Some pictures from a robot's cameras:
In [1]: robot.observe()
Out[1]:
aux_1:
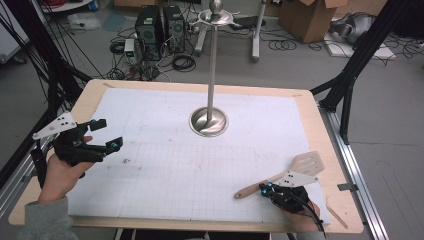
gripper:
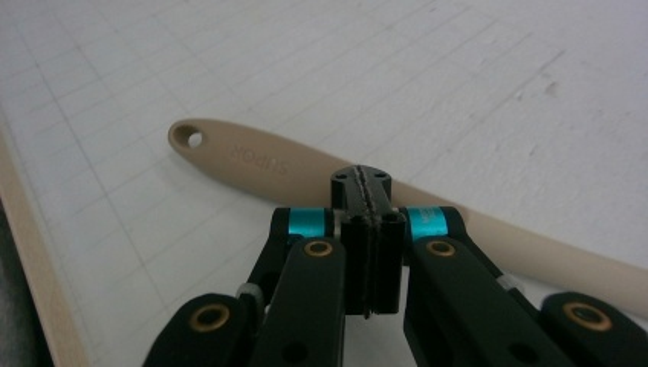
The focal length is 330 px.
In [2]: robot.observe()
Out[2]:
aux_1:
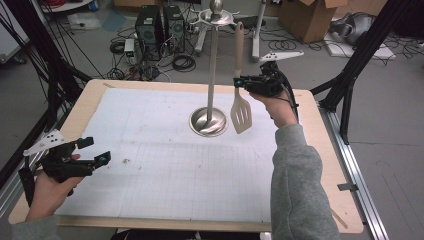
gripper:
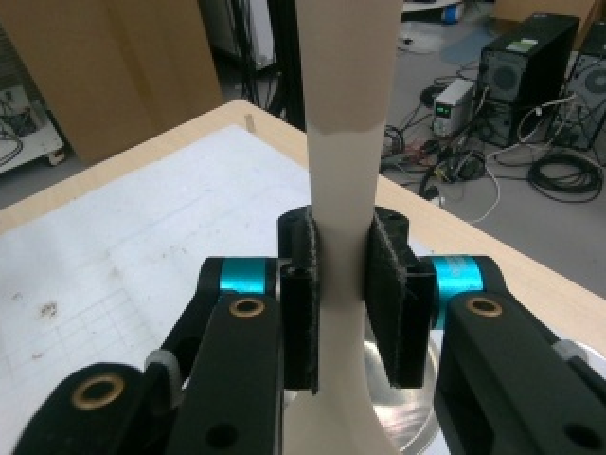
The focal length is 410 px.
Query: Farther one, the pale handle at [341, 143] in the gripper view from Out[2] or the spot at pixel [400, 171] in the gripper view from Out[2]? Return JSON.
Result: {"value": "spot at pixel [400, 171] in the gripper view from Out[2]"}
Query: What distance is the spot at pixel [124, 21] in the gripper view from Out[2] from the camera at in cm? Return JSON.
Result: {"value_cm": 162.2}
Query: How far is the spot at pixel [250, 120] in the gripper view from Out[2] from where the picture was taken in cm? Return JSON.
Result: {"value_cm": 67.7}
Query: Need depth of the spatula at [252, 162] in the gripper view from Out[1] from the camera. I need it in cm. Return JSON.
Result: {"value_cm": 11.9}
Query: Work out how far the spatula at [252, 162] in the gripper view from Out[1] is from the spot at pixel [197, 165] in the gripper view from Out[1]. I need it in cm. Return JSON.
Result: {"value_cm": 3.5}
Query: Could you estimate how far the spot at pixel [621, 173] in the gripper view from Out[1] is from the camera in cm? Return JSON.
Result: {"value_cm": 12.8}
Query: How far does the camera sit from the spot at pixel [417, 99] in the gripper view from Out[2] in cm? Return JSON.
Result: {"value_cm": 192.4}
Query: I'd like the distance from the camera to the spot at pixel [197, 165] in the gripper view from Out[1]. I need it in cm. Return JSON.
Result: {"value_cm": 14.0}
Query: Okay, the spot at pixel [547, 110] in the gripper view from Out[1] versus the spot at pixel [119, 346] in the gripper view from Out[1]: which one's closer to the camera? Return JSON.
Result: {"value": "spot at pixel [119, 346] in the gripper view from Out[1]"}
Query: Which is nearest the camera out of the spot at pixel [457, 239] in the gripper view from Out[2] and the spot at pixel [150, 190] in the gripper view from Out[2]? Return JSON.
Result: {"value": "spot at pixel [457, 239] in the gripper view from Out[2]"}
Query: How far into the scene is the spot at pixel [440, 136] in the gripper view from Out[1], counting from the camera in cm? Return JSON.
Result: {"value_cm": 14.3}
